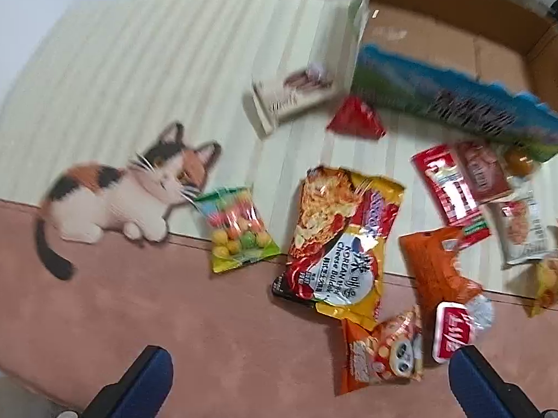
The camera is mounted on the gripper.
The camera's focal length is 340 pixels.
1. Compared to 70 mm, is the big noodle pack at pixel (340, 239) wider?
yes
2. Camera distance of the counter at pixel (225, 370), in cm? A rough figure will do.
36 cm
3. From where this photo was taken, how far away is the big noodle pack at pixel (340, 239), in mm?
368 mm
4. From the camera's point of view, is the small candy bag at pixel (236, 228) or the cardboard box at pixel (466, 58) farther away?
the cardboard box
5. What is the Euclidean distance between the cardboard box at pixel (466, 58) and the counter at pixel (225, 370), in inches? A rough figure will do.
23 in
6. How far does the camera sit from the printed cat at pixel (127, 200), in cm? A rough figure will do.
39 cm
